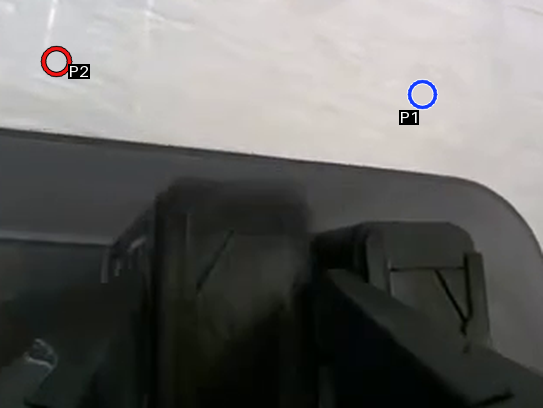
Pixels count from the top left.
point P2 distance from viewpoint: 195 millimetres
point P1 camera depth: 252 millimetres
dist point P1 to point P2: 152 millimetres
